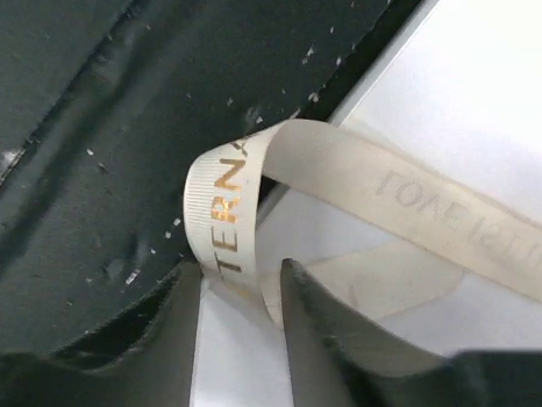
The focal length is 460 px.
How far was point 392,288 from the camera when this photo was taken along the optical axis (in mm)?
173

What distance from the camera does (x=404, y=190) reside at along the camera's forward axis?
0.535 feet

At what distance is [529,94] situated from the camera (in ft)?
0.567

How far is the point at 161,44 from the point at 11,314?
0.101 meters

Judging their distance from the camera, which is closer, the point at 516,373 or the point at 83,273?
the point at 516,373

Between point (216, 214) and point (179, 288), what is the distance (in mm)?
27

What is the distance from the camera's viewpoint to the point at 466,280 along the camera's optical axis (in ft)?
0.591

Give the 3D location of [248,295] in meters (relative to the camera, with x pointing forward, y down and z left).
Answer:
(0.142, 0.029, 0.008)

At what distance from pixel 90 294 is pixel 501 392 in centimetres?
14.2

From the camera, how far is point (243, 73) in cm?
14.5

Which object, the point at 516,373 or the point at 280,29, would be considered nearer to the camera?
the point at 516,373

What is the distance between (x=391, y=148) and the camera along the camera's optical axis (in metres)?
0.164

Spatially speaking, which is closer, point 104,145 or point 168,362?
point 168,362

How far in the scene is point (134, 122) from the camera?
141 millimetres

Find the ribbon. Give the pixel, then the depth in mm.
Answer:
[226,209], 127 mm

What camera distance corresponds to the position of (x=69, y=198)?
0.461ft

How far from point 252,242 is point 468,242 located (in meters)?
0.092

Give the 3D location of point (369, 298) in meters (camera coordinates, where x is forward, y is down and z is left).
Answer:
(0.171, 0.035, -0.036)
